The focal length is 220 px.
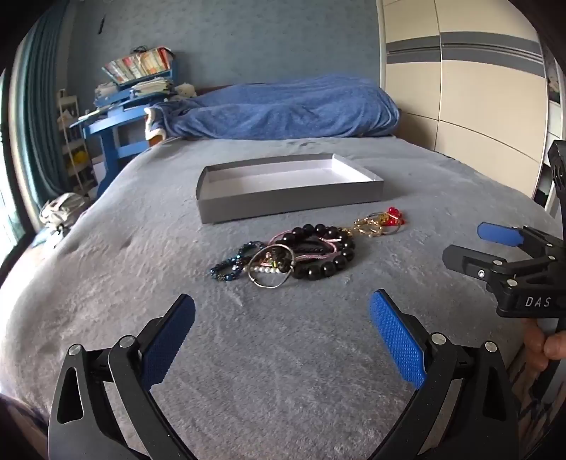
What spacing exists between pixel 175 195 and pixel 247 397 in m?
0.378

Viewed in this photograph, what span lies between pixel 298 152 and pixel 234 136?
1.659 feet

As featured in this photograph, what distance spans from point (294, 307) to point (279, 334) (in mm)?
29

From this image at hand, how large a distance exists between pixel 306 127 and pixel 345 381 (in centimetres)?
109.7

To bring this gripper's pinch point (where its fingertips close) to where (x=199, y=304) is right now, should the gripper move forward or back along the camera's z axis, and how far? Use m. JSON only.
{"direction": "forward", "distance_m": 0.043}

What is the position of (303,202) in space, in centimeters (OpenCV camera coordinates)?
(2.9, -4.5, 30.6)

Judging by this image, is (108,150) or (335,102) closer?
(335,102)

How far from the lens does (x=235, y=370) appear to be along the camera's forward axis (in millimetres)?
123

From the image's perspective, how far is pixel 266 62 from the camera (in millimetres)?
1432

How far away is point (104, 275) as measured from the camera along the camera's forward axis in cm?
19.3

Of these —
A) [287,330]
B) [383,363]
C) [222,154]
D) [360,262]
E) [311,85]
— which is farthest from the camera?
[311,85]

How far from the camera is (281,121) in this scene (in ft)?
3.260

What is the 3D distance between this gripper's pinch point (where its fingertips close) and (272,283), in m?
0.070

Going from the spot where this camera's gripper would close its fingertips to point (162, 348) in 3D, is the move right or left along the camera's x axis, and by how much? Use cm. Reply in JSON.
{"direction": "left", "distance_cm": 4.8}

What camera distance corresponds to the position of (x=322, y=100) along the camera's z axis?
3.407 ft

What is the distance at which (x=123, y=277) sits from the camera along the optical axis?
196 millimetres

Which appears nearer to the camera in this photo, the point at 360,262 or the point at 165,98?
the point at 360,262

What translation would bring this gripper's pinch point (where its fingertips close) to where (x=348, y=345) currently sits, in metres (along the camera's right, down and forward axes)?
(0.047, 0.045, 0.006)

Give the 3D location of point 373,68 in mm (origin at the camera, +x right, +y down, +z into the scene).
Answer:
(902, -1646, 1569)

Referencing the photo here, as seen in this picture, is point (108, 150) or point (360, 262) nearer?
point (360, 262)

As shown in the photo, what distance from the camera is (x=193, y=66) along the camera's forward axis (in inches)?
51.67

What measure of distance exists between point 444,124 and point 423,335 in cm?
176.1

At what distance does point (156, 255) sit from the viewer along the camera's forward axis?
233mm

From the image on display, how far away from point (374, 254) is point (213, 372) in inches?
7.68

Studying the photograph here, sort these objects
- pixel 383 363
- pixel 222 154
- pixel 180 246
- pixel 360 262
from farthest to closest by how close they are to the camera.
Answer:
pixel 222 154, pixel 180 246, pixel 360 262, pixel 383 363

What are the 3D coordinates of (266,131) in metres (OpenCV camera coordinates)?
(-0.085, -0.509, 1.001)

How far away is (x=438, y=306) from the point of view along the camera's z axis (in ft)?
0.502
